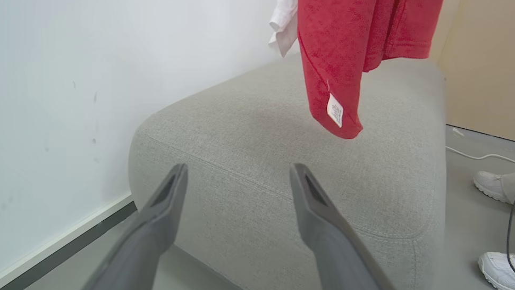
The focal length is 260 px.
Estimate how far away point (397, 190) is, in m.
0.343
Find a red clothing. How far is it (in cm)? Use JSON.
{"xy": [370, 0], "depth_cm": 24.1}
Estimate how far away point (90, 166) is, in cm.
57.9
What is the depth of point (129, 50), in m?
0.563
